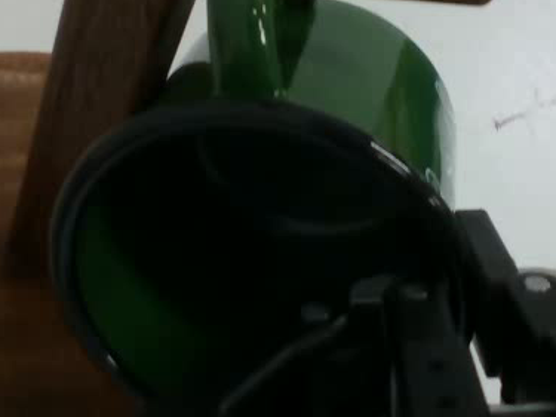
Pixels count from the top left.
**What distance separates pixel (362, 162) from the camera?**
15.6 cm.

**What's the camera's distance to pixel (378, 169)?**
15.7 cm.

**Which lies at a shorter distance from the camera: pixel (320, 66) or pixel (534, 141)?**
Pixel (320, 66).

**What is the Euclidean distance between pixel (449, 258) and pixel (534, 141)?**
27.4 cm.

